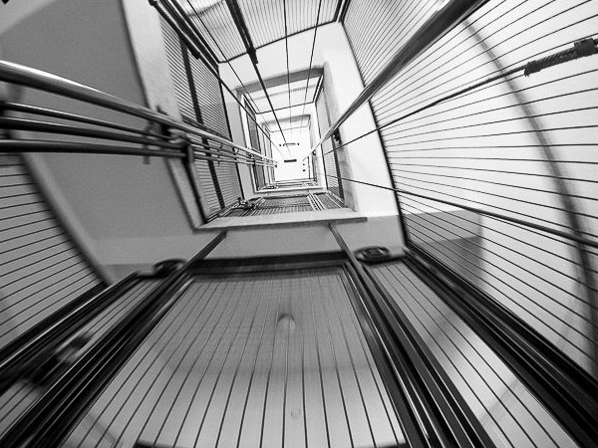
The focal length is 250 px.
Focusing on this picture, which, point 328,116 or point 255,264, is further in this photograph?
point 328,116

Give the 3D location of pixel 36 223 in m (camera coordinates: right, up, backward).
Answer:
(-2.48, 0.01, -2.36)

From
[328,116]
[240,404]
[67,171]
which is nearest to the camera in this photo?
[240,404]

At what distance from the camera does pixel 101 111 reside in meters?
2.30

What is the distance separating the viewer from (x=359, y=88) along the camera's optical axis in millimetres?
3571

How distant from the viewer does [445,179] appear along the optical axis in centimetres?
254

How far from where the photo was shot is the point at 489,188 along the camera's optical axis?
2.28 m

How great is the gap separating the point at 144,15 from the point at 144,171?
1.42 meters

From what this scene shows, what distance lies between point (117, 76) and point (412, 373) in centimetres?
296

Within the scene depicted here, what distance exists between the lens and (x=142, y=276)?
1.51 m

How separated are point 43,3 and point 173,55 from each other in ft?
3.41

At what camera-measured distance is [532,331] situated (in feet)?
3.25

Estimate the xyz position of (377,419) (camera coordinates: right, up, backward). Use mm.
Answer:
(452, -1131, -1517)

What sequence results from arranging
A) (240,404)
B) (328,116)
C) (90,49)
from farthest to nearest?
(328,116), (90,49), (240,404)

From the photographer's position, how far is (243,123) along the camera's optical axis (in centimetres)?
548

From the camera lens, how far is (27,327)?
238 centimetres

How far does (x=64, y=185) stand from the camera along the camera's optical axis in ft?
8.23

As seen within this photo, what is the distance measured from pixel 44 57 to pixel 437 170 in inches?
148

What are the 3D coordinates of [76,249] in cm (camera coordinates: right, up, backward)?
(-230, -26, -260)

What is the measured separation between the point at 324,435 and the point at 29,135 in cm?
361

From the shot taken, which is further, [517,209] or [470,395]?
[470,395]

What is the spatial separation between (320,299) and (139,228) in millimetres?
2130

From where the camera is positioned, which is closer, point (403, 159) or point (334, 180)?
point (403, 159)
